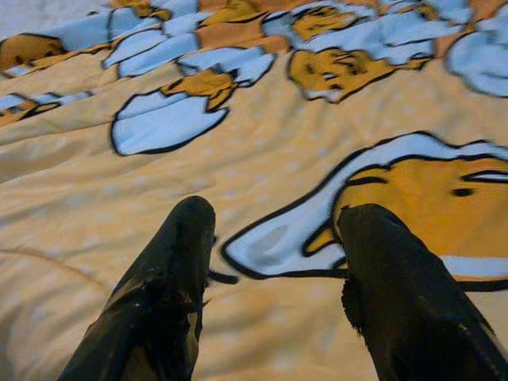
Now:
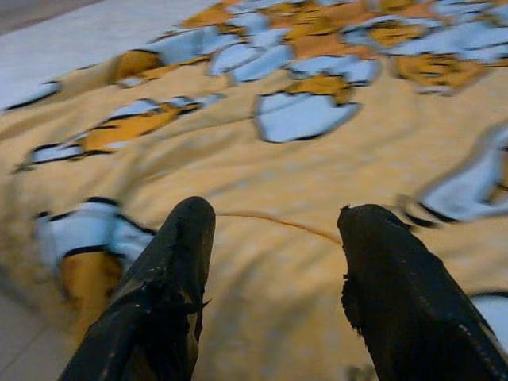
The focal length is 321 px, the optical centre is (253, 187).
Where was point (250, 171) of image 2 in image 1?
[58, 196]
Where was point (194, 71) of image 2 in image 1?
[89, 60]
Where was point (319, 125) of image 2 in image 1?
[175, 135]
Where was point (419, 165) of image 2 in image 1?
[252, 196]
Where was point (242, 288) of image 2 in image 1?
out of view
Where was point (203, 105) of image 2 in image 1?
[60, 105]
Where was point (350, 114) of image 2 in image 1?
[215, 122]
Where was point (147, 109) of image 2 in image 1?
[9, 106]
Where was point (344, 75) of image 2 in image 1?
[235, 72]
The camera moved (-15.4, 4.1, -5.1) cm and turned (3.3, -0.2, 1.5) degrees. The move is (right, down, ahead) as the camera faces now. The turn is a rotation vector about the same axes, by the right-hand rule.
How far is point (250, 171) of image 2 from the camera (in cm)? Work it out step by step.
In image 1: (58, 196)
Lens distortion: small
With the camera's turn undone = (58, 196) rotated by (-3.3, 0.2, -1.5) degrees = (59, 220)
Shift in x = 59 − 250 = -191 px
Pixels from centre = 59 − 253 = -194 px
Depth = (focal length × move right − pixels from centre × move ahead) / shift = (321 × (-15.4) − (-194) × (-5.1)) / (-191) = (-4943.4 − 989.4) / (-191) = -5932.8 / (-191) = 31.1 cm
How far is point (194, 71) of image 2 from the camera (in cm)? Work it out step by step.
In image 1: (89, 60)
Lens distortion: small
With the camera's turn undone = (89, 60) rotated by (-3.3, 0.2, -1.5) degrees = (91, 85)
Shift in x = 91 − 194 = -103 px
Pixels from centre = 91 − 253 = -162 px
Depth = (focal length × move right − pixels from centre × move ahead) / shift = (321 × (-15.4) − (-162) × (-5.1)) / (-103) = (-4943.4 − 826.2) / (-103) = -5769.6 / (-103) = 56.0 cm
